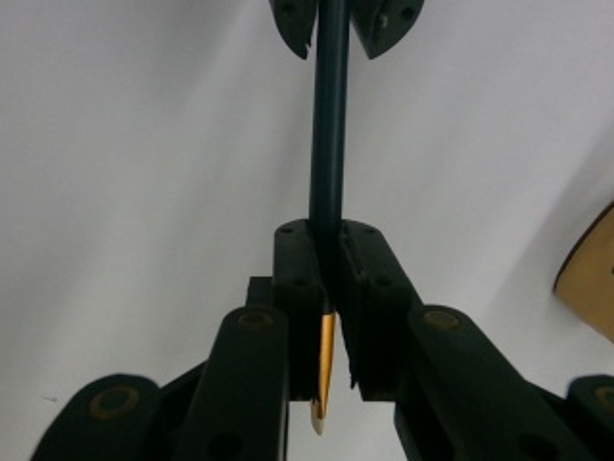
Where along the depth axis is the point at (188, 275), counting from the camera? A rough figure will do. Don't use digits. sixteen centimetres
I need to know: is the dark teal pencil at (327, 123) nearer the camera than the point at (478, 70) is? yep
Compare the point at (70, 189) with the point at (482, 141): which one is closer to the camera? the point at (70, 189)
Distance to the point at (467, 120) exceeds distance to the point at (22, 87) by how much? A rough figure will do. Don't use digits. six centimetres
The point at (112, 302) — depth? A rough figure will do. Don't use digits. fifteen centimetres
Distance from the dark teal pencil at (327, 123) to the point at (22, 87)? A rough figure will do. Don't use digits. ten centimetres
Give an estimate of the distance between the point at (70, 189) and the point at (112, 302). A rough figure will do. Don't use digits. five centimetres
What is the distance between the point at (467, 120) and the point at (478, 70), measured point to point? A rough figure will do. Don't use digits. two centimetres
